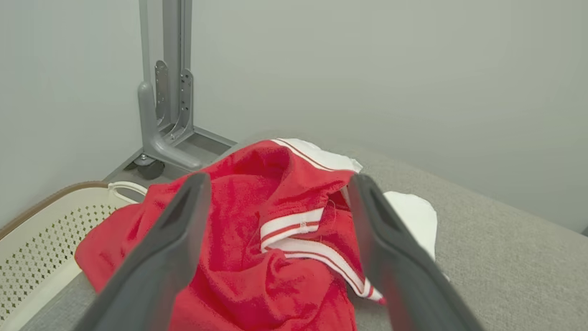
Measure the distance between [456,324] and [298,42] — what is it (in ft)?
2.003

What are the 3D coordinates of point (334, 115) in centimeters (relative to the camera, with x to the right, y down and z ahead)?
(7.6, -9.5, 67.4)

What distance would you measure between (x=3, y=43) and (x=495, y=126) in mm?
713

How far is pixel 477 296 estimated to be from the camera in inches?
12.55

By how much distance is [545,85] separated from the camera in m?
0.551

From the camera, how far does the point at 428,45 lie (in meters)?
0.570

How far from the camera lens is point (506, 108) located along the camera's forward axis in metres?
0.584

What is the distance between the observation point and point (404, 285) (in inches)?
3.03

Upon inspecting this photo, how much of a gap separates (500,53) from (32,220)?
729 mm

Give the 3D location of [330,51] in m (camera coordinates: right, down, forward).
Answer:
(0.064, -0.199, 0.618)

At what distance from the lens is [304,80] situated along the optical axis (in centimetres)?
65.7

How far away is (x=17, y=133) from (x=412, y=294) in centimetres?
52.6

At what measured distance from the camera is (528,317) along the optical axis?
313mm

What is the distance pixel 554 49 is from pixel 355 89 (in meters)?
0.293

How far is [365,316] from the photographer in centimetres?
28.2

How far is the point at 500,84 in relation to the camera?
0.568m

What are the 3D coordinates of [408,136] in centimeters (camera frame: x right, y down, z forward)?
(20.8, -5.2, 65.3)

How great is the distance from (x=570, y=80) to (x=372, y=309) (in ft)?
1.618
